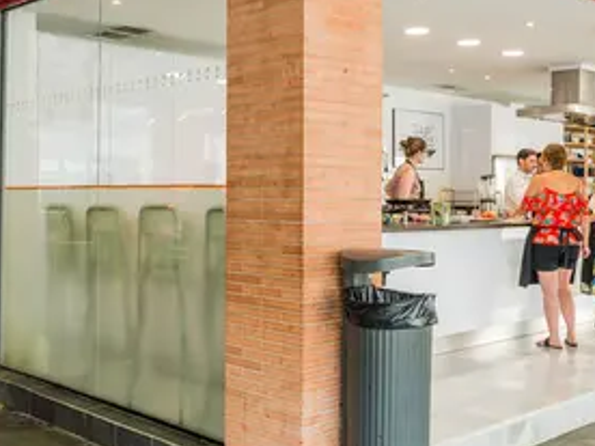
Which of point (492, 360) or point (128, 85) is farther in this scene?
point (492, 360)

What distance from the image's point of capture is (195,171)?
13.3 feet

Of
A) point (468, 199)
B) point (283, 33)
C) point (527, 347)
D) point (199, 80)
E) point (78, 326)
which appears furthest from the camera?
point (468, 199)

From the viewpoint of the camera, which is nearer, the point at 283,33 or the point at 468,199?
the point at 283,33

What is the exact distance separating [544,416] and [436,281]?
1.57 metres

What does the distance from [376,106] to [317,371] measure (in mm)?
1124

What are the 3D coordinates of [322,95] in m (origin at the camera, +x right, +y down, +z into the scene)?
(0.10, -0.51, 3.22)

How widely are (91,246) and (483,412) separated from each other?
8.01ft

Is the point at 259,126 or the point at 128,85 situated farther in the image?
the point at 128,85

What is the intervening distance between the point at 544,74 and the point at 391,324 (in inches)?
304

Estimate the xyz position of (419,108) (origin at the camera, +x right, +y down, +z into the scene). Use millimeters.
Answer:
(1873, -1759, 12281)

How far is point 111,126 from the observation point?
15.5 ft

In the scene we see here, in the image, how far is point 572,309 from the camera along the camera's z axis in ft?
20.6

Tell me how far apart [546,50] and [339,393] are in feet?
19.8

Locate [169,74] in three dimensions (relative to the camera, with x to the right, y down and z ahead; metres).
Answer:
(-0.69, -0.80, 4.34)

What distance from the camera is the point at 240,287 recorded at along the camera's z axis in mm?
3532

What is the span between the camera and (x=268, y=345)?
340 cm

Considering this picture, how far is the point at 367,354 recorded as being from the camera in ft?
10.5

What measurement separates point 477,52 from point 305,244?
5.91m

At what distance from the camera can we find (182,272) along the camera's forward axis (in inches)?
167

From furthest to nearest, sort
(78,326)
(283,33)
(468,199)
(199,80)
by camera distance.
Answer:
(468,199)
(78,326)
(199,80)
(283,33)

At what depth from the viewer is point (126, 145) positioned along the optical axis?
460 centimetres

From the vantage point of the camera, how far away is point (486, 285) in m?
6.39
